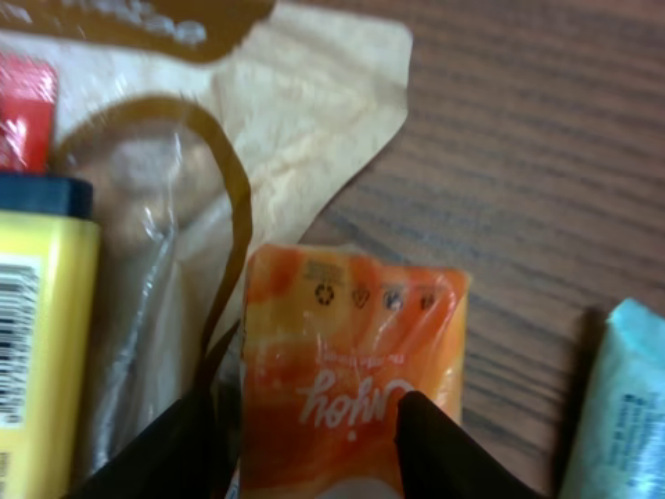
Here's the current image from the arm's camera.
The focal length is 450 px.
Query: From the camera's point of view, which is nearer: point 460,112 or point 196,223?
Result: Point 196,223.
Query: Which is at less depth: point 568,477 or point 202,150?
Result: Point 202,150.
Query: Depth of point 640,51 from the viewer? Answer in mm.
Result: 143 mm.
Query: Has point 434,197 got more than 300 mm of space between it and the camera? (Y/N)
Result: N.
